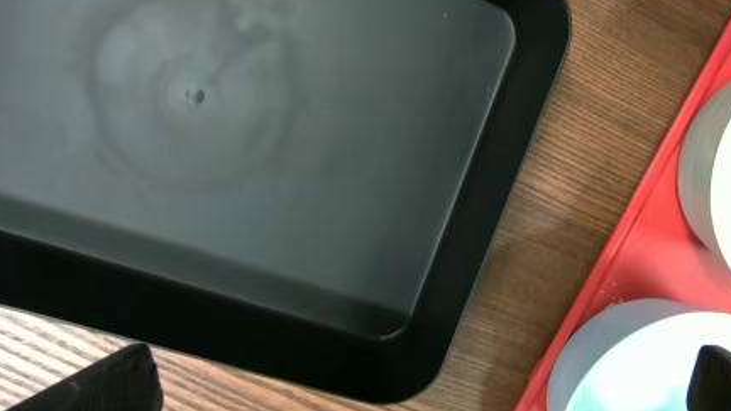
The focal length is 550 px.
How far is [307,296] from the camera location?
26.3 centimetres

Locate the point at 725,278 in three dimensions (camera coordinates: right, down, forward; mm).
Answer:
(186, 38, 266)

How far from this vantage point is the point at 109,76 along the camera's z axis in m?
0.24

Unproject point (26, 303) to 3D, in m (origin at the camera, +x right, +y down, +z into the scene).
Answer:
(-0.127, 0.037, 0.225)

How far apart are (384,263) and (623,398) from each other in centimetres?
14.6

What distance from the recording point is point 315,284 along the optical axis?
26.2 cm

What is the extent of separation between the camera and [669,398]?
27.6 cm

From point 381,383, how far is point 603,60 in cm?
17.8

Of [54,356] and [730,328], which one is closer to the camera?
[730,328]

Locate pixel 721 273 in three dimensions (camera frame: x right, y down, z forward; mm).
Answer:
(184, 36, 265)

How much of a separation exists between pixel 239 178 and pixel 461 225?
10.1 centimetres

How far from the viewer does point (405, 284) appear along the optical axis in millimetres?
263

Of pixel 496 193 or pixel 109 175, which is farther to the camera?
pixel 109 175

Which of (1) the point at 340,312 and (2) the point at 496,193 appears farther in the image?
(1) the point at 340,312

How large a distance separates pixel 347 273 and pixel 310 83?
0.09 m

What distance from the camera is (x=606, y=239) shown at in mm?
262

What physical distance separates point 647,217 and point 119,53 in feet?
0.83

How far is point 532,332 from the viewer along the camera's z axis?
0.27m

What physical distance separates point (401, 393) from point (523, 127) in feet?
0.40

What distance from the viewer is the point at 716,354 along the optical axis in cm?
8.3

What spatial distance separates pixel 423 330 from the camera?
9.91 inches
